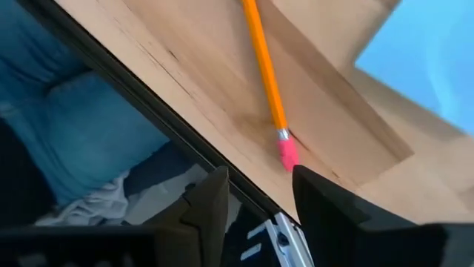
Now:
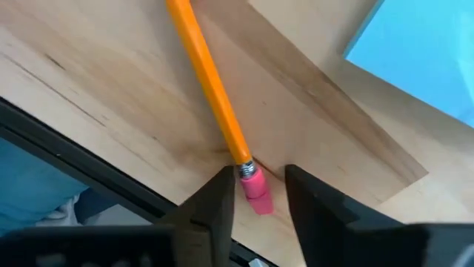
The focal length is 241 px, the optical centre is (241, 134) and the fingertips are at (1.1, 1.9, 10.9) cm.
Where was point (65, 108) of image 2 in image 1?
[172, 85]
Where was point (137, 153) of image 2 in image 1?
[211, 121]
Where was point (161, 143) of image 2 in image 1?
[227, 114]
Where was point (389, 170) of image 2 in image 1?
[384, 149]
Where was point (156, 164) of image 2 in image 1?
[222, 129]
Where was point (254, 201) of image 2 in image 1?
[284, 158]
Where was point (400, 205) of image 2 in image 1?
[393, 177]
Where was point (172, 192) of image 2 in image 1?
[228, 151]
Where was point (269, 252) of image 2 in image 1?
[292, 209]
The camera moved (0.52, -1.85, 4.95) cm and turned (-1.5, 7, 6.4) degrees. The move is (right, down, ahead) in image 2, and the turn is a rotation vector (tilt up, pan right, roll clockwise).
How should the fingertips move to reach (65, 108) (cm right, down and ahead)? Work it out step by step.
Same point in image 1: (172, 85)
Lens distortion: small
Corrected for the turn = (172, 85) rotated by (1.5, -7, -6.4) degrees = (133, 86)
Disparity in x = 133 - 65 = 68 px
Pixels from centre = 133 - 241 = -108 px
Depth = (focal length * move right - pixels from centre * move ahead) / disparity = (241 * 0.52 - (-108) * 4.95) / 68 = (125.32 - (-534.6)) / 68 = 659.92 / 68 = 9.7 cm
Right of the camera = (x - centre x) * depth / focal length = (65 - 241) * 9.7 / 241 = -7.1 cm
Down from the camera = (y - centre y) * depth / focal length = (108 - 134) * 9.7 / 241 = -1.0 cm
Offset = (right, down, depth) - fingertips = (-7.1, -1.0, 9.7) - (1.1, 1.9, 10.9) = (-8.2, -2.9, -1.2) cm
Would closing now pinch that exact spot? no
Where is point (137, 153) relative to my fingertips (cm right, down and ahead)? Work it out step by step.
Same point in image 1: (211, 121)
Lens distortion: small
Corrected for the turn = (211, 121) rotated by (1.5, -7, -6.4) degrees = (179, 119)
Disparity in x = 179 - 137 = 42 px
Pixels from centre = 179 - 241 = -62 px
Depth = (focal length * move right - pixels from centre * move ahead) / disparity = (241 * 0.52 - (-62) * 4.95) / 42 = (125.32 - (-306.9)) / 42 = 432.22 / 42 = 10.3 cm
Right of the camera = (x - centre x) * depth / focal length = (137 - 241) * 10.3 / 241 = -4.4 cm
Down from the camera = (y - centre y) * depth / focal length = (153 - 134) * 10.3 / 241 = 0.8 cm
Offset = (right, down, depth) - fingertips = (-4.4, 0.8, 10.3) - (1.1, 1.9, 10.9) = (-5.5, -1.1, -0.6) cm
Would closing now pinch that exact spot? no
